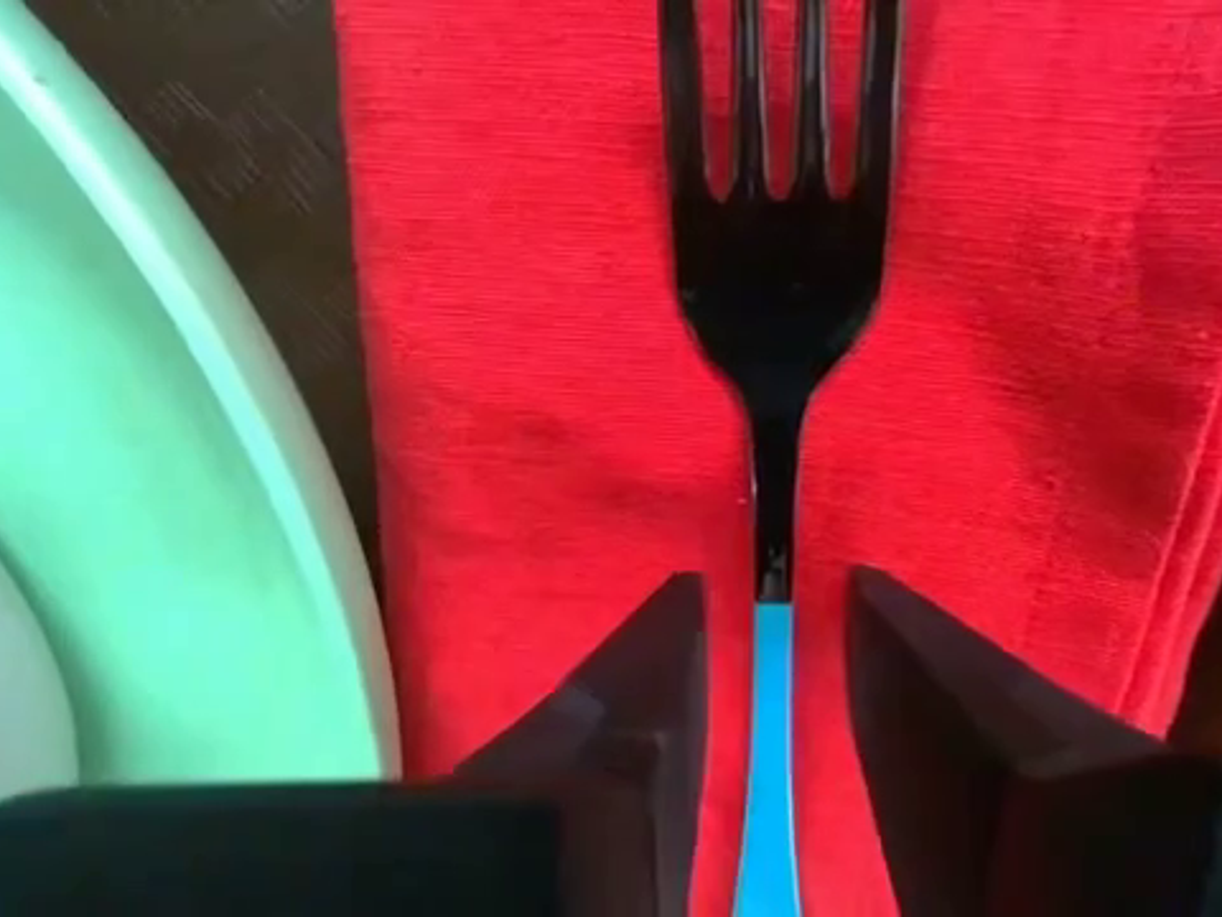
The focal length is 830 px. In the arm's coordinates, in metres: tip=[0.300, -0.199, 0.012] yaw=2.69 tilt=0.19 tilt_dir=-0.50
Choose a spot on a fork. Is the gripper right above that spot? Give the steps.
Fork: pixel (772, 230)
Where the gripper would land: (775, 576)
Error right in the image: about -0.003 m
Error up in the image: about 0.047 m
Image right, in the arm's axes = (cos(yaw), sin(yaw)) = (cos(2.69), sin(2.69)) = (-0.900, 0.436)
Image up, in the arm's axes = (-sin(yaw), cos(yaw)) = (-0.436, -0.900)
Move = error right * image right + error up * image up = -0.003 * (-0.900, 0.436) + 0.047 * (-0.436, -0.900) = (-0.018, -0.044) m
Goal = tip + move = (0.300, -0.199) + (-0.018, -0.044) = (0.282, -0.243) m
Distance to move = sqrt((-0.018)^2 + (-0.044)^2) = 0.048 m
Lined up (within 0.02 m)? 0.048 >= 0.02, so no
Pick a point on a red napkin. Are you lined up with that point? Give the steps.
Red napkin: pixel (1011, 332)
Where the gripper would land: (775, 576)
Error right in the image: about 0.026 m
Error up in the image: about 0.035 m
Image right, in the arm's axes = (cos(yaw), sin(yaw)) = (cos(2.69), sin(2.69)) = (-0.900, 0.436)
Image up, in the arm's axes = (-sin(yaw), cos(yaw)) = (-0.436, -0.900)
Move = error right * image right + error up * image up = 0.026 * (-0.900, 0.436) + 0.035 * (-0.436, -0.900) = (-0.039, -0.020) m
Goal = tip + move = (0.300, -0.199) + (-0.039, -0.020) = (0.261, -0.219) m
Distance to move = sqrt((-0.039)^2 + (-0.020)^2) = 0.044 m
Lined up (within 0.02 m)? 0.044 >= 0.02, so no
